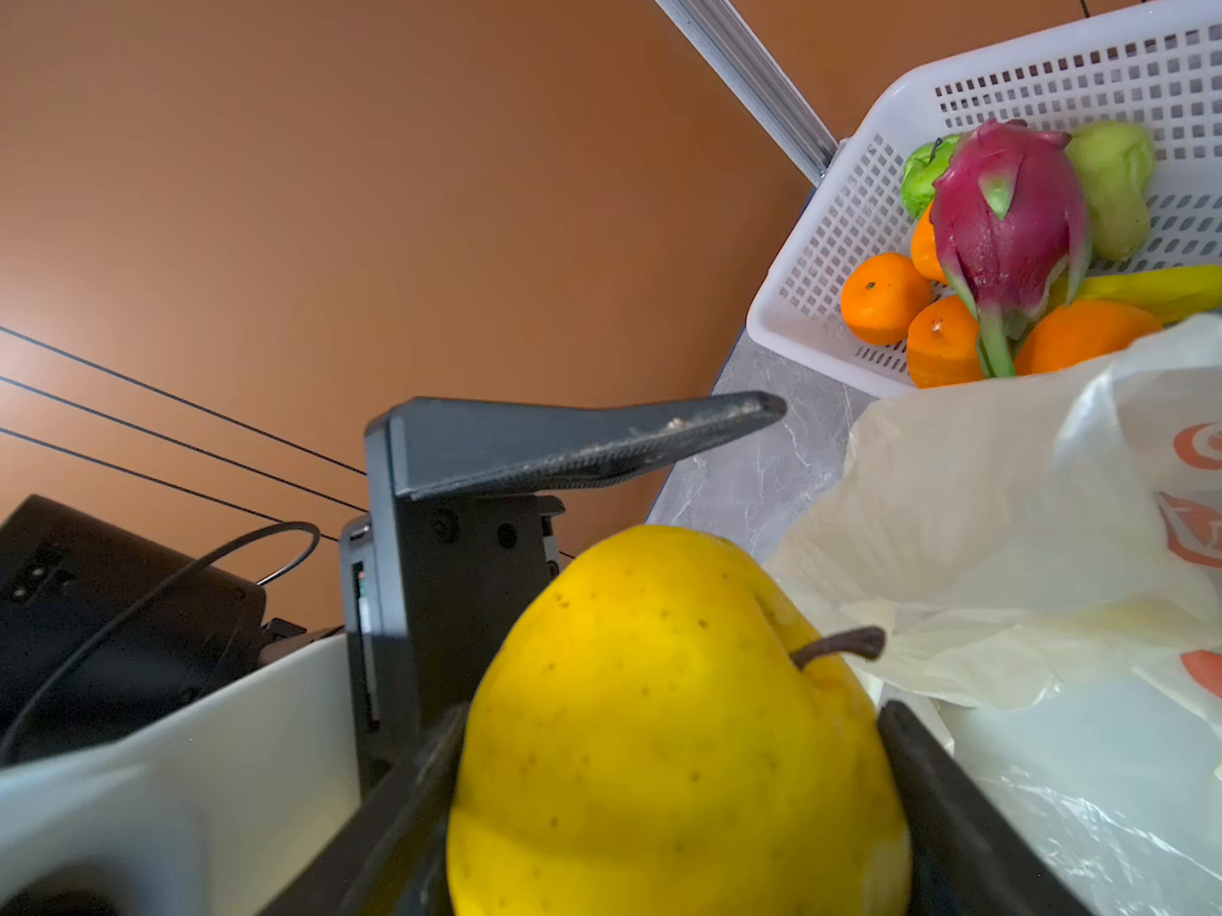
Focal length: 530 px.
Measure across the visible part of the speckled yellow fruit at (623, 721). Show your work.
Actual span ~ 6.1 cm
Opposite edges: (468, 721), (873, 721)
Span in pixels = 873 - 468 = 405 px
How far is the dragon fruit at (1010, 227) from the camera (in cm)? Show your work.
Actual span ~ 12.5 cm
Opposite edges: (987, 121), (1031, 322)
Span in pixels = sqrt((1031 - 987)**2 + (322 - 121)**2) = 206 px
Distance from the camera = focal length * actual span / span in pixels = 530 * 12.5 / 206 = 32.2 cm
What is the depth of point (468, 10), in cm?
53.2
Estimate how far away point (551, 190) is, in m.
0.603
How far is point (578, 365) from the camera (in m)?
0.659
